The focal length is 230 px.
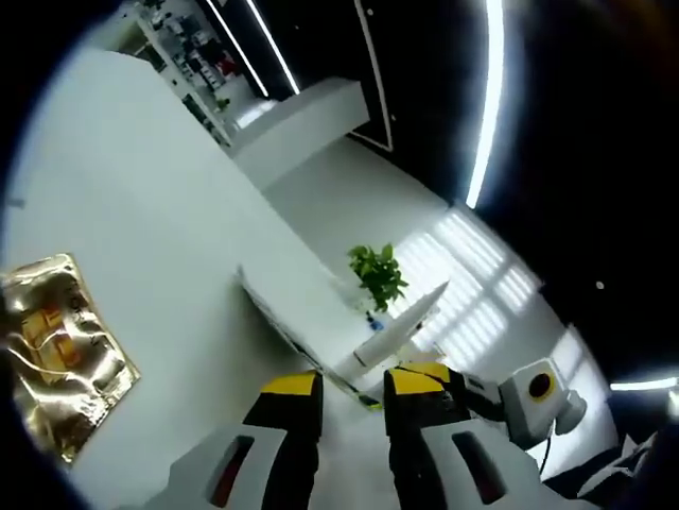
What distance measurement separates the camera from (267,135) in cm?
218.6

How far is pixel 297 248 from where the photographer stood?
87.0 centimetres

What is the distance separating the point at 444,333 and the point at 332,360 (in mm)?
2346

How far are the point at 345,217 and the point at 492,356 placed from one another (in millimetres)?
2610

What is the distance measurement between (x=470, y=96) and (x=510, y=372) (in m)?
3.018

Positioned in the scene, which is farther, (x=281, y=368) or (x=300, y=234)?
(x=300, y=234)

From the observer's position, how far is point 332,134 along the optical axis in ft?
8.788

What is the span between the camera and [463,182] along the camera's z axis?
2595mm

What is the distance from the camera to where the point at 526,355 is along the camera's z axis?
74.73 inches

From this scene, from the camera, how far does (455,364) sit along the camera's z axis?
6.970 ft

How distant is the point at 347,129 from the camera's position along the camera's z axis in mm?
2728

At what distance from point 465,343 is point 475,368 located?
1.056 feet

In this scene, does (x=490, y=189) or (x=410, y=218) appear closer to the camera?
(x=490, y=189)

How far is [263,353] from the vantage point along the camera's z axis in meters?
0.159

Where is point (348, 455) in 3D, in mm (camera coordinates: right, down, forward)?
(-1, 149, 134)

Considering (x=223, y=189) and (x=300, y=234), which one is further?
(x=300, y=234)

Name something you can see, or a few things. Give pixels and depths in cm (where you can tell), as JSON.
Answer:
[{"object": "white tube", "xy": [403, 319], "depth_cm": 27.1}, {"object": "white table", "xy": [138, 213]}, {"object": "small green plant", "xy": [377, 274], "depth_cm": 110.4}, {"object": "gold foil packet", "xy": [64, 361]}]

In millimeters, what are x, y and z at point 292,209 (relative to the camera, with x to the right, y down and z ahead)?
(-896, -911, 3326)
